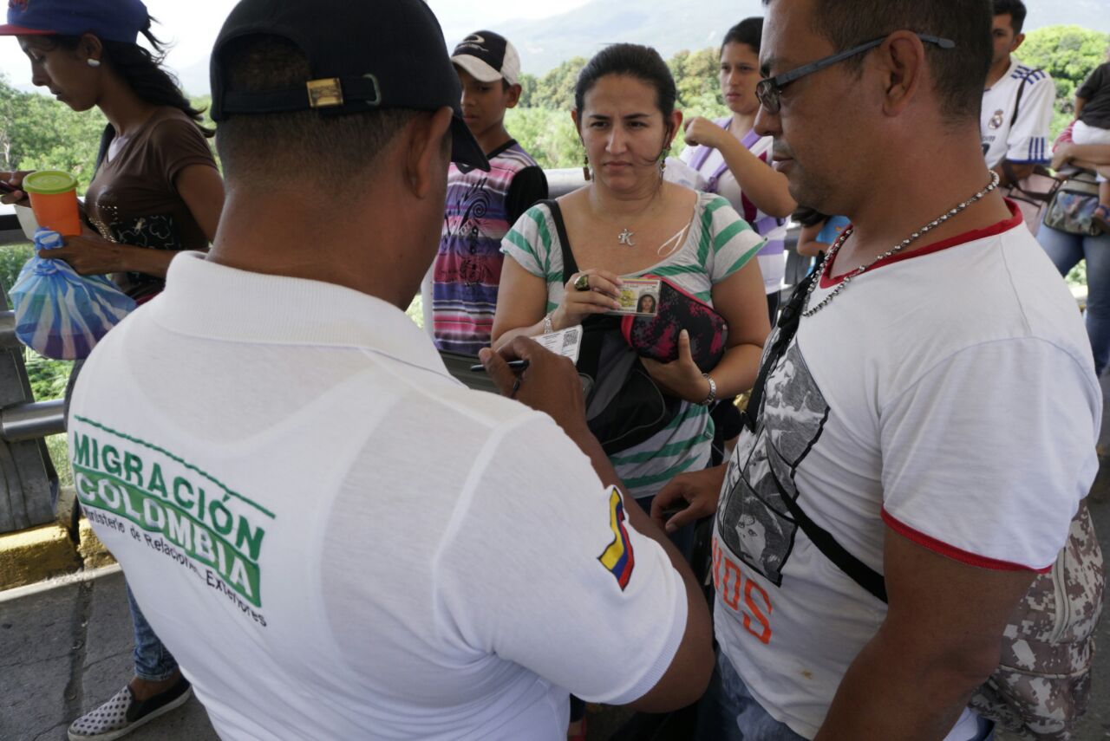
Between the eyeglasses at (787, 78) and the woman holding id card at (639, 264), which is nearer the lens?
the eyeglasses
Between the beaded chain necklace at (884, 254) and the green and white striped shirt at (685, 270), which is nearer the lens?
the beaded chain necklace
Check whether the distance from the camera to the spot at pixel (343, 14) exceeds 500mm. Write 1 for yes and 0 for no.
1
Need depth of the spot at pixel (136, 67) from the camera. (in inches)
53.7in
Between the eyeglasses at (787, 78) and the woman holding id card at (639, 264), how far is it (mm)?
520mm
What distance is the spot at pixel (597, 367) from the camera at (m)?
1.202m
